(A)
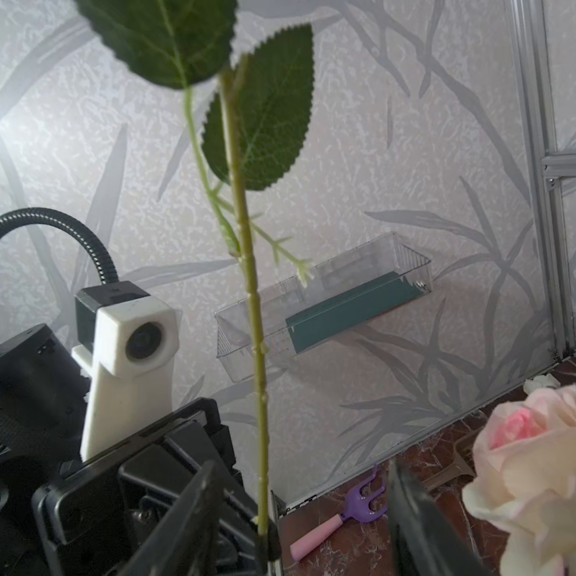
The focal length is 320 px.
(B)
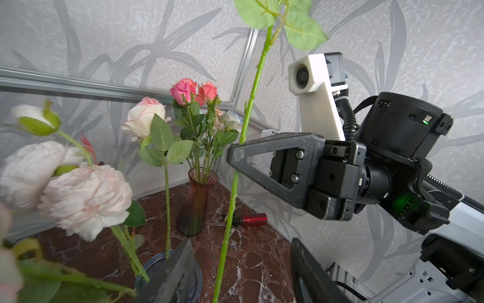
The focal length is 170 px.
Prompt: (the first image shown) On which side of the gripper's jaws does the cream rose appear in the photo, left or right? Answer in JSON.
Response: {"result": "right"}

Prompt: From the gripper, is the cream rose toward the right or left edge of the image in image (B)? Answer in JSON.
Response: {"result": "left"}

